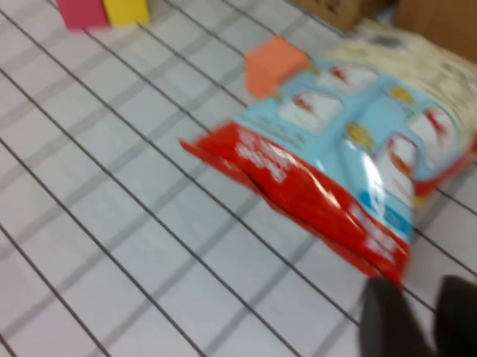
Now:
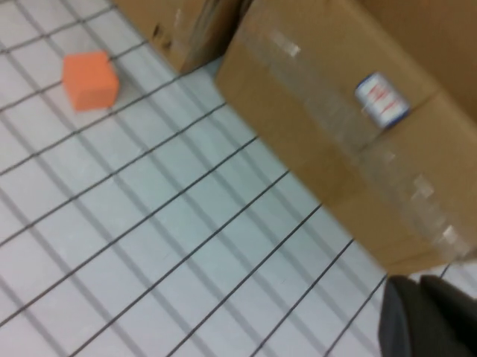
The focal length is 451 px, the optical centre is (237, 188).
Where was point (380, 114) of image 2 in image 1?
out of view
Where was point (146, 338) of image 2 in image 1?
hidden
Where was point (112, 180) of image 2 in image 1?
hidden
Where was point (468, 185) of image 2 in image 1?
out of view
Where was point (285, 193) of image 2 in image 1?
out of view
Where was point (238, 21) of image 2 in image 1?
out of view
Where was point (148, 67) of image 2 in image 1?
[316, 36]
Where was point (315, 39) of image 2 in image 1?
out of view
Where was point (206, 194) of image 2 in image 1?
hidden
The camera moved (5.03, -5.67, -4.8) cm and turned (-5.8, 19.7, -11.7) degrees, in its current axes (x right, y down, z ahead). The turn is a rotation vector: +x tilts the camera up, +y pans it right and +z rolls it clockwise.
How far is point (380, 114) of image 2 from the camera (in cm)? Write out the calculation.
Same point in image 1: out of view, so can't triangulate
Depth by eye ≈ 34.4 cm
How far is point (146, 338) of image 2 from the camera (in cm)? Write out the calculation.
Same point in image 1: hidden, so can't triangulate
Depth by eye ≈ 35.1 cm
